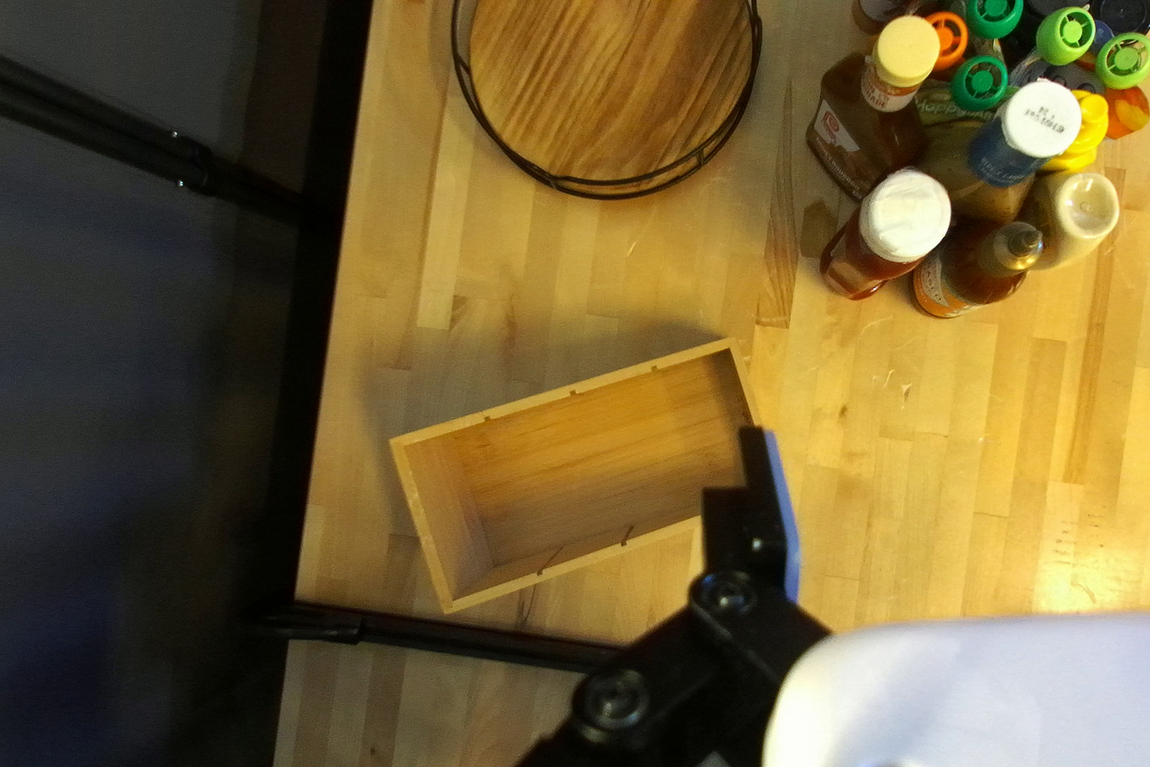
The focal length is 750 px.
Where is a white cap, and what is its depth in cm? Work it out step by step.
Location: (906, 206)
Edge pixels: (872, 249), (938, 183)
Apparent size = √((938 - 872)² + (249 - 183)²) = 93 px
True size ≈ 5.8 cm
Distance from the camera = focal length · true size / apparent size = 750 · 5.8 / 93 = 46.8 cm
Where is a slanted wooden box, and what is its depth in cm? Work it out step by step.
Location: (551, 480)
Edge pixels: (416, 527), (754, 422)
Apparent size = √((754 - 416)² + (527 - 422)²) = 354 px
True size ≈ 26.9 cm
Distance from the camera = focal length · true size / apparent size = 750 · 26.9 / 354 = 57.0 cm
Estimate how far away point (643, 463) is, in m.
0.611
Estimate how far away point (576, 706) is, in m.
0.094
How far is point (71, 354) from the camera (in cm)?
56.3
